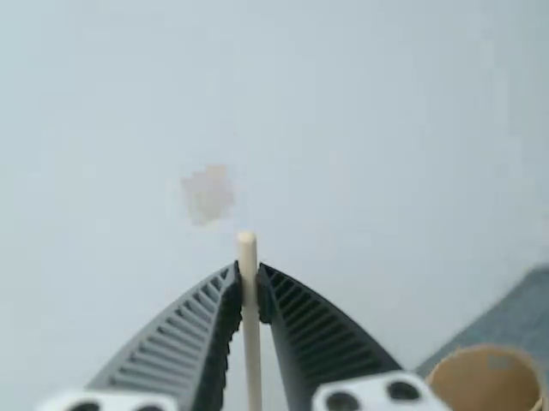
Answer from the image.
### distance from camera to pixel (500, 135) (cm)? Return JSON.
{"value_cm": 63.6}

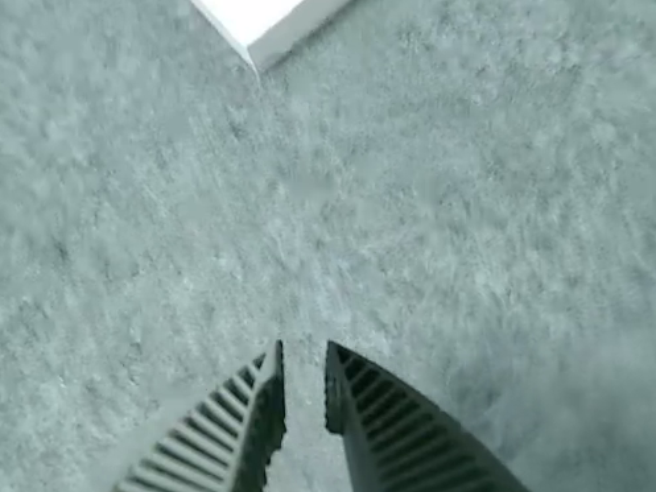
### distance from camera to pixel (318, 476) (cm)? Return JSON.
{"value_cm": 20.2}

